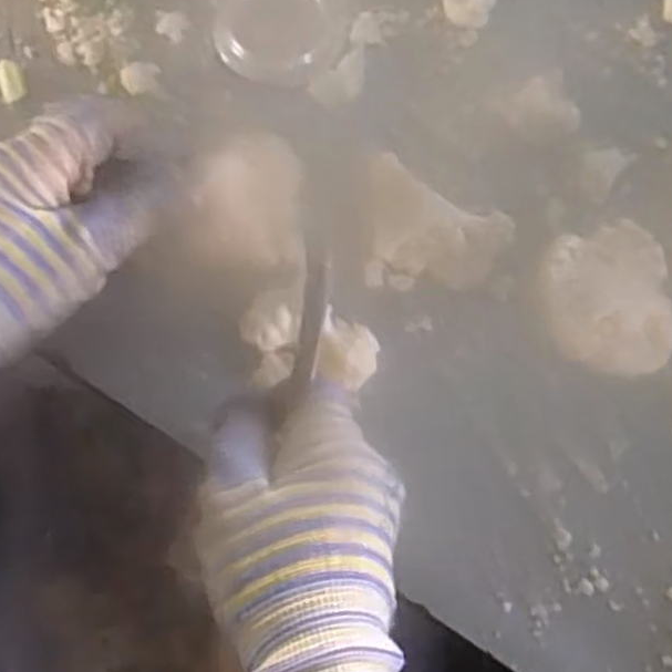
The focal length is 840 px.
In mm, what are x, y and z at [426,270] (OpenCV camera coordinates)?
(39, -28, 364)

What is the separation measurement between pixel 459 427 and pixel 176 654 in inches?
13.88

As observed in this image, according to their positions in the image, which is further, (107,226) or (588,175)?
(588,175)

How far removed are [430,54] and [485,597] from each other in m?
0.252

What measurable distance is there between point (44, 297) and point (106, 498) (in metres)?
0.359

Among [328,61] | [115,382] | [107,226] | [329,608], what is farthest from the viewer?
[328,61]

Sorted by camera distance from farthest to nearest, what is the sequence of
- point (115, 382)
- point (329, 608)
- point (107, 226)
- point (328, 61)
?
point (328, 61) → point (115, 382) → point (107, 226) → point (329, 608)

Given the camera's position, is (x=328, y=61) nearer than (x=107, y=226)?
No

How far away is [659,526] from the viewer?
33.4cm

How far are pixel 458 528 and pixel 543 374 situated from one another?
0.075 metres

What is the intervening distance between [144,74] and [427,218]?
15.7cm

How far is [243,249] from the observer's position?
0.354 meters

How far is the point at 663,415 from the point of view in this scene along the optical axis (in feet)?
1.135

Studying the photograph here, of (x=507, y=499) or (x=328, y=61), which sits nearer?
(x=507, y=499)

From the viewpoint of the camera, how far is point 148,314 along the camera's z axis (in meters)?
0.358

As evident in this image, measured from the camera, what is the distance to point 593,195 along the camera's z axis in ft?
1.251

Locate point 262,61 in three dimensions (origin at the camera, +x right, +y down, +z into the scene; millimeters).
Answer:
(-35, -130, 406)

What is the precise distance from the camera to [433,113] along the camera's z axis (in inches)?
15.33

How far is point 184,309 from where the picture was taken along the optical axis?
0.356 m

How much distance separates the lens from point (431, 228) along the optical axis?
1.179 feet

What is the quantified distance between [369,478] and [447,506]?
3.12 inches

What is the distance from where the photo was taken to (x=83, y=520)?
63.4cm

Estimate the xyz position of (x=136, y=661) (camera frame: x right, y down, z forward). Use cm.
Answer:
(-14.4, 23.6, 59.5)
